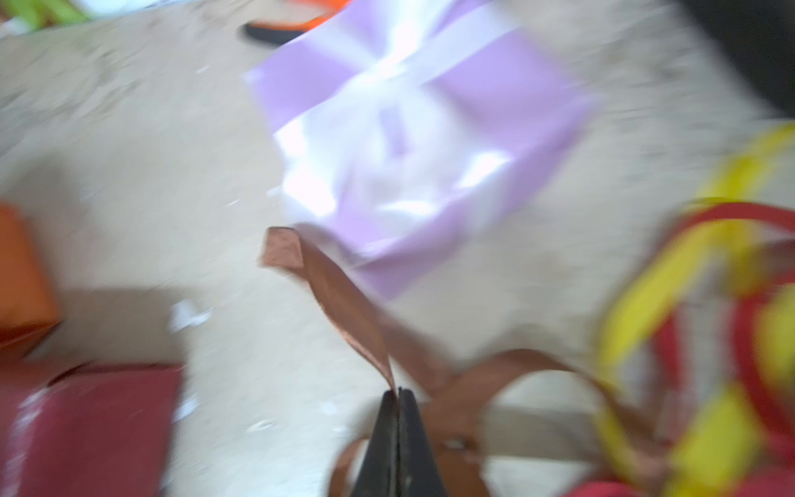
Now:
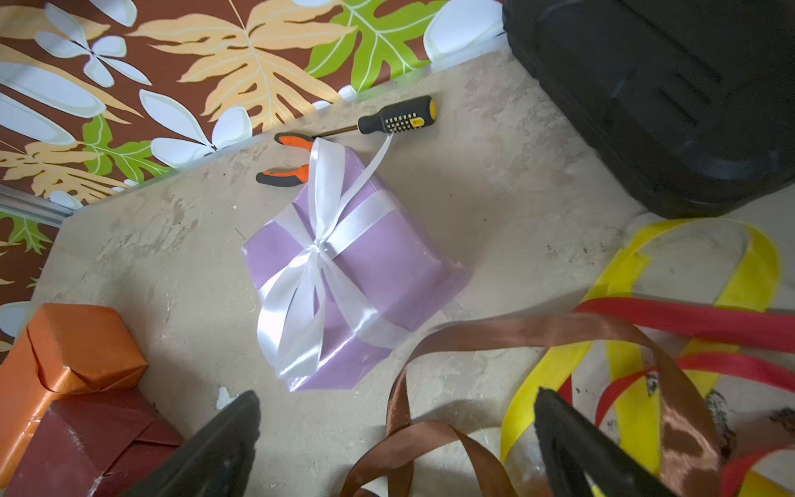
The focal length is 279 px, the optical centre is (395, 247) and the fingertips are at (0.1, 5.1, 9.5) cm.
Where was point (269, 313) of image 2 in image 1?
[311, 152]
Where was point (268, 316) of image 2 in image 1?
[309, 156]
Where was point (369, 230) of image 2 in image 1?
[484, 50]
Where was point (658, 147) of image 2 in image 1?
out of view
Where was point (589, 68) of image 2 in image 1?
out of view
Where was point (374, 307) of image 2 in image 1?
[497, 153]
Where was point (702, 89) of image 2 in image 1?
out of view
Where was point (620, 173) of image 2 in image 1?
[751, 63]
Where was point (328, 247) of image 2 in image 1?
[411, 68]
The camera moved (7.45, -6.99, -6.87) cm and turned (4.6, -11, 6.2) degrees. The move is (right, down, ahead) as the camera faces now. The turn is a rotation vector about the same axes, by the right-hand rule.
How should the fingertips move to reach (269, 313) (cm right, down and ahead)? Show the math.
Same point in image 1: (311, 152)
Lens distortion: small
Corrected for the turn = (311, 152) rotated by (-4.6, 11, -6.2) degrees = (360, 186)
Shift in y = 186 − 313 = -127 px
Pixels from centre = 186 − 247 = -61 px
Depth = (focal length × move down − pixels from centre × move ahead) ÷ shift = (279 × (-6.99) − (-61) × (-6.87)) ÷ (-127) = (-1950.21 − 419.07) ÷ (-127) = -2369.28 ÷ (-127) = 18.7 cm
Right of the camera ≈ -8.5 cm
Down from the camera ≈ 4.1 cm
From the fingertips = (right, down, depth) − fingertips = (-8.5, 4.1, 18.7) − (0.1, 5.1, 9.5) = (-8.6, -1.0, 9.2) cm
Would the fingertips close on that exact spot? no
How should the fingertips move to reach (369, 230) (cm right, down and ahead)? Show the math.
Same point in image 1: (484, 50)
Lens distortion: small
Corrected for the turn = (484, 50) rotated by (-4.6, 11, -6.2) degrees = (519, 58)
Shift in y = 58 − 230 = -172 px
Pixels from centre = 58 − 247 = -189 px
Depth = (focal length × move down − pixels from centre × move ahead) ÷ shift = (279 × (-6.99) − (-189) × (-6.87)) ÷ (-172) = (-1950.21 − 1298.43) ÷ (-172) = -3248.64 ÷ (-172) = 18.9 cm
Right of the camera = (x − centre x) × depth ÷ focal length = (369 − 395) × 18.9 ÷ 279 = -1.8 cm
Down from the camera = (y − centre y) × depth ÷ focal length = (230 − 247) × 18.9 ÷ 279 = -1.2 cm
From the fingertips = (right, down, depth) − fingertips = (-1.8, -1.2, 18.9) − (0.1, 5.1, 9.5) = (-1.9, -6.3, 9.4) cm
Would the fingertips close on that exact spot? no
